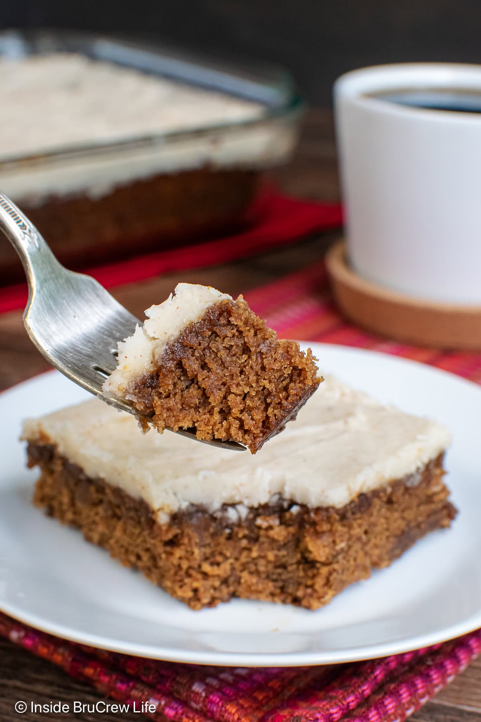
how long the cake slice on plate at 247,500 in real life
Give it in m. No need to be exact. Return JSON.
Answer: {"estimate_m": 0.09}
